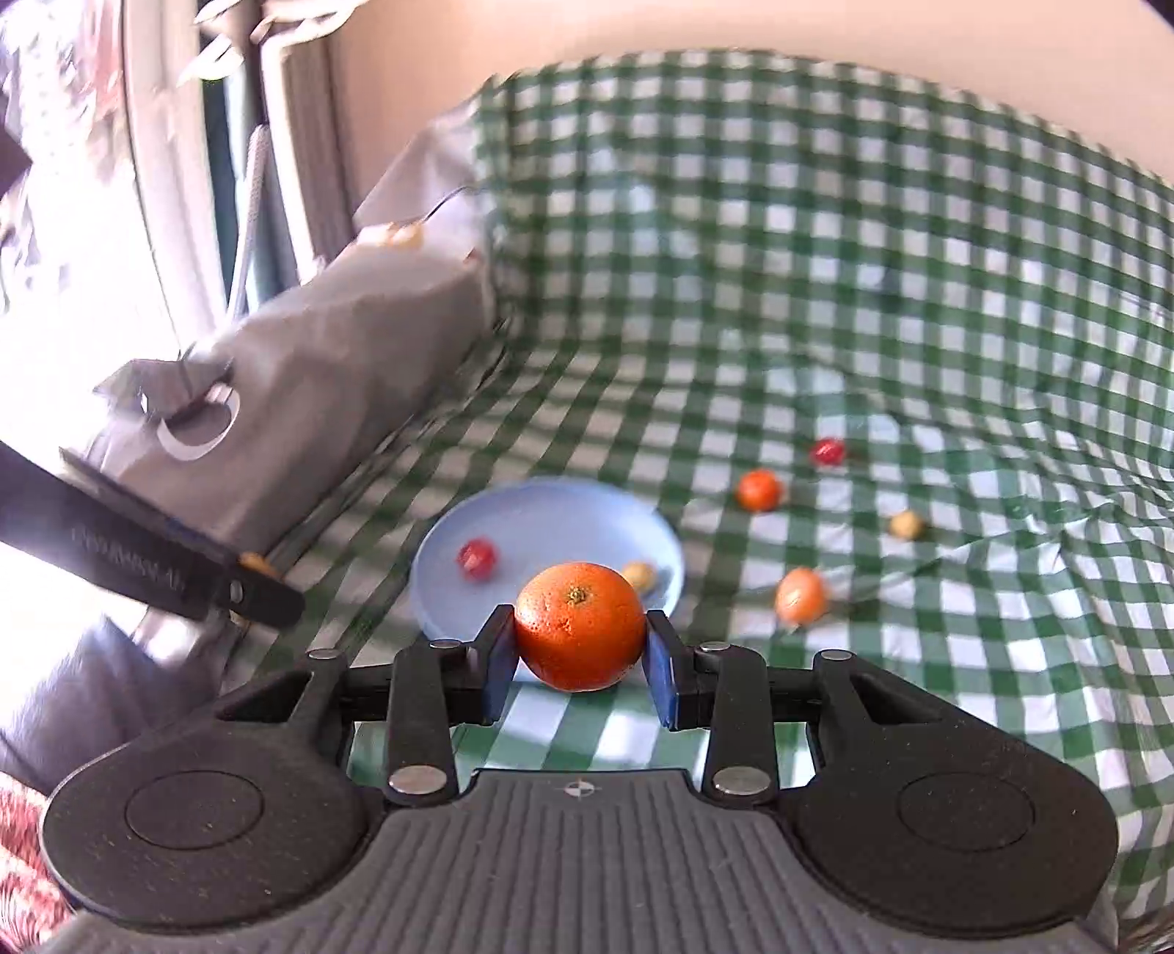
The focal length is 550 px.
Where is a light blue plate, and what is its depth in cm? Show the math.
Pixel: (544, 521)
Endpoints: (411, 572), (675, 536)
Apparent size = √((675 - 411)² + (572 - 536)²) = 266 px
Real size ≈ 20.2 cm
Depth = focal length × real size / apparent size = 550 × 20.2 / 266 = 41.8 cm
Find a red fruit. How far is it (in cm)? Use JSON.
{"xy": [478, 558], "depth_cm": 40.2}
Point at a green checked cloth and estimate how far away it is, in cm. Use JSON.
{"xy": [748, 256], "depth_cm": 62.4}
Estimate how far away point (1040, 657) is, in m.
0.311
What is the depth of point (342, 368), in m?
0.456
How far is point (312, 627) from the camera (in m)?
0.368
